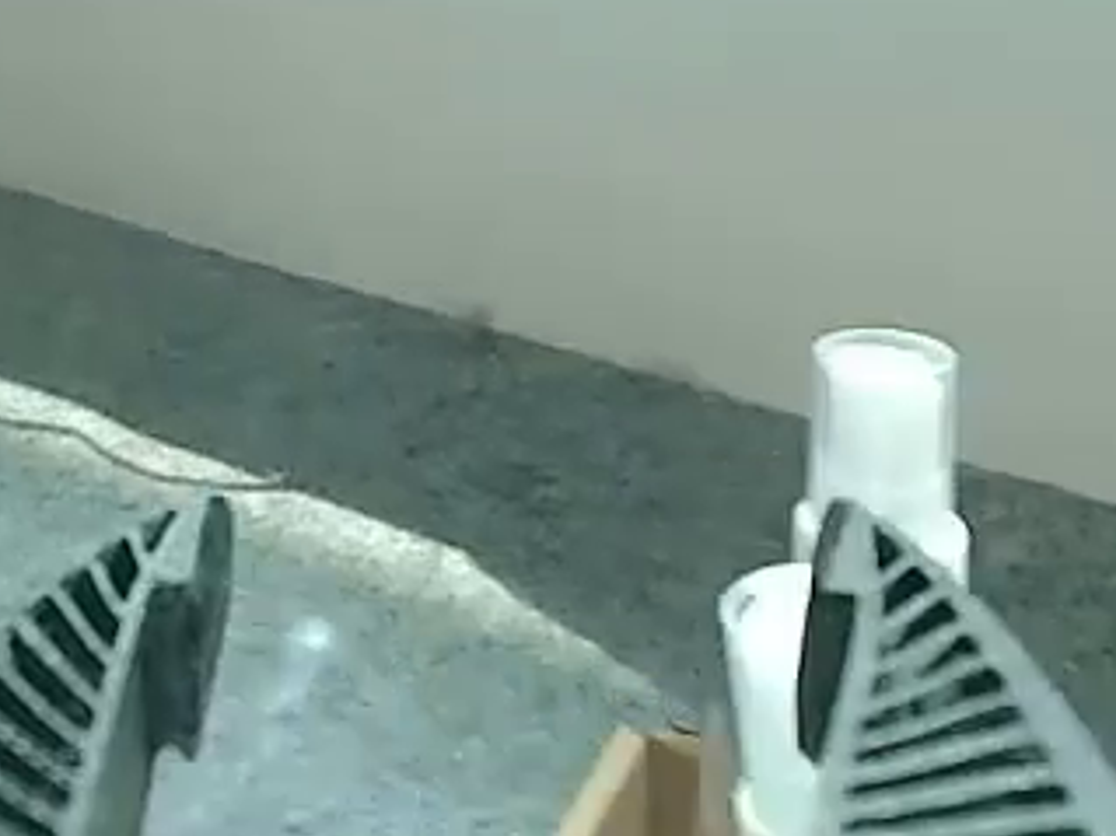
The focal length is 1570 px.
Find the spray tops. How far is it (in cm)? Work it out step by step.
Location: (883, 418)
Opposite edges: (809, 449), (956, 449)
Apparent size = 956 - 809 = 147 px
Physical size: about 1.9 cm
Distance = focal length * physical size / apparent size = 1570 * 1.9 / 147 = 20.3 cm
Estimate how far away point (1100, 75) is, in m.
0.356
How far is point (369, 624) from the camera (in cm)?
36.8
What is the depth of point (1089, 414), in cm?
39.3
